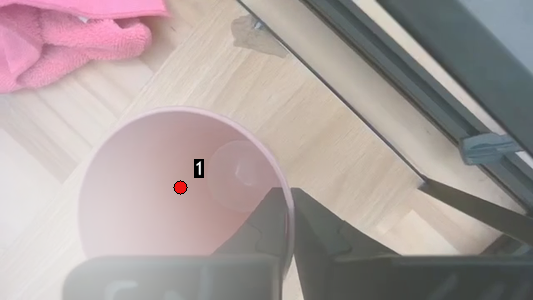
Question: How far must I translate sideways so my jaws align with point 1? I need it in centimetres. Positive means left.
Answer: +5.9

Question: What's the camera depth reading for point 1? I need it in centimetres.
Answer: 15.7

